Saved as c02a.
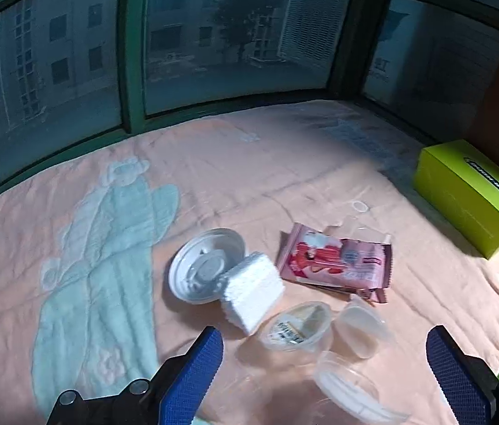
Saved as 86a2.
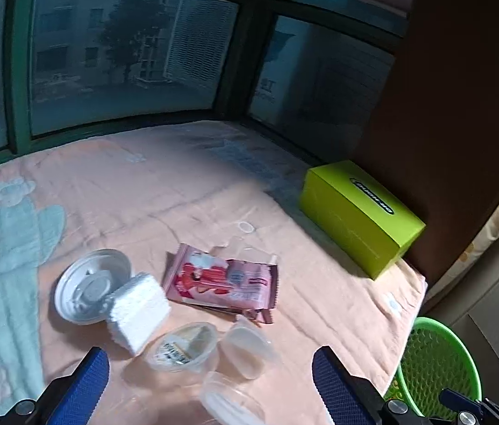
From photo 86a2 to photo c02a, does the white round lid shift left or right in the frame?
right
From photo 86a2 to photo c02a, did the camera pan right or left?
left
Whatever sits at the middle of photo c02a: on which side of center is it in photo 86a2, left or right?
left
